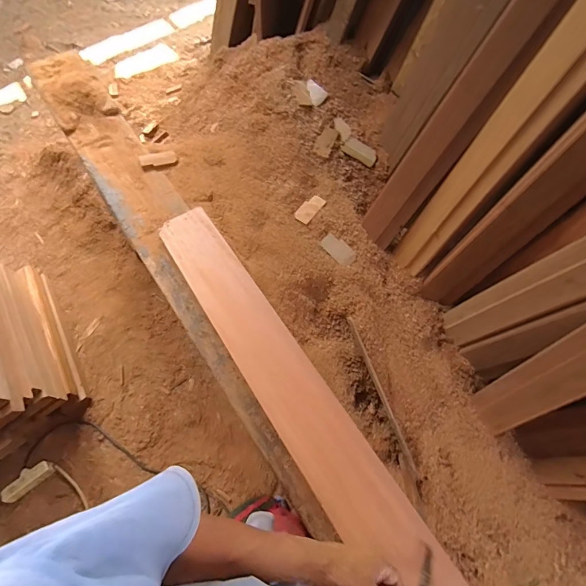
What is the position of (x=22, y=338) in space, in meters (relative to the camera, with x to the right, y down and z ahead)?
(-0.924, 0.154, 1.245)

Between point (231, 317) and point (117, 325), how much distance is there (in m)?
0.965

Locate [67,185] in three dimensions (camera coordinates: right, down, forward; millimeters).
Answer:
(-1110, -529, 1796)

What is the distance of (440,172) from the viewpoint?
859 millimetres

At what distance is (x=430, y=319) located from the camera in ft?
3.314

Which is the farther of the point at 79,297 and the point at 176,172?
the point at 79,297

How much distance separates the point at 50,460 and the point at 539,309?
1584 millimetres

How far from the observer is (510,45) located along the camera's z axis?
0.674 meters

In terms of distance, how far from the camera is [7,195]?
1904mm

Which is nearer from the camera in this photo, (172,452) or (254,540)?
(254,540)

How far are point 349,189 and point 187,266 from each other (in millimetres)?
540

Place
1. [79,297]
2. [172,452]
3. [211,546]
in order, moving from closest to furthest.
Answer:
[211,546]
[172,452]
[79,297]

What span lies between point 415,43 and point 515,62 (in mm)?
402

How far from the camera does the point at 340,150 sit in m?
1.108

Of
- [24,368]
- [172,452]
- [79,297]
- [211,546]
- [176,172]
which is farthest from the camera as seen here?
[79,297]

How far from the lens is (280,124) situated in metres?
1.097

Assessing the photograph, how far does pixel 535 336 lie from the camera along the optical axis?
801 millimetres

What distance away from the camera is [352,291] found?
3.258 ft

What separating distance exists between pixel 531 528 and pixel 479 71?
105.2 centimetres

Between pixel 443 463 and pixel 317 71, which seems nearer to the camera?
pixel 443 463

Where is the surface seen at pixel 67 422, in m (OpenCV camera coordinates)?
(-0.836, 0.481, 1.352)

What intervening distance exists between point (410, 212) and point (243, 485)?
1.026m

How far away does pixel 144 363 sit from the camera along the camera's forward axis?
1.465 meters
